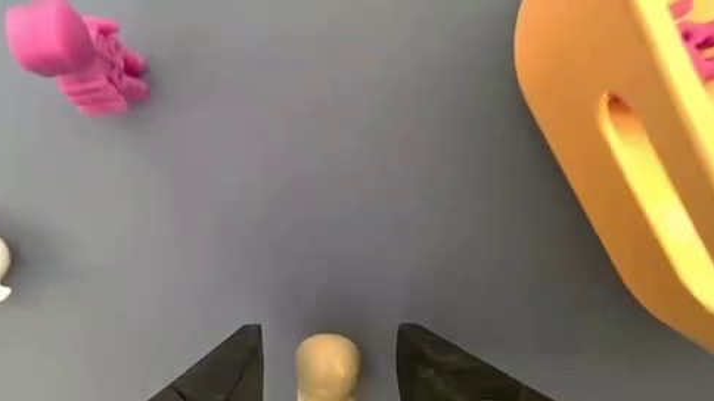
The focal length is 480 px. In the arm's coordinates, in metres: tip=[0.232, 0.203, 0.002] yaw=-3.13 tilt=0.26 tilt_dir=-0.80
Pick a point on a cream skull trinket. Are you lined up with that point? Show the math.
Cream skull trinket: pixel (326, 385)
Going straight down, the gripper lands at: (335, 347)
Gap right in the image ≈ -0.001 m
Gap up in the image ≈ -0.007 m
Image right, in the arm's axes = (cos(yaw), sin(yaw)) = (cos(-3.13), sin(-3.13)) = (-1.000, -0.012)
Image up, in the arm's axes = (-sin(yaw), cos(yaw)) = (0.012, -1.000)
Move = gap right × image right + gap up × image up = -0.001 × (-1.000, -0.012) + (-0.007) × (0.012, -1.000) = (0.001, 0.007) m
Target = tip + move = (0.232, 0.203) + (0.001, 0.007) = (0.233, 0.210) m
Distance to move = √(0.001² + 0.007²) = 0.007 m
Lined up (within 0.02 m)? 0.007 < 0.02, so yes
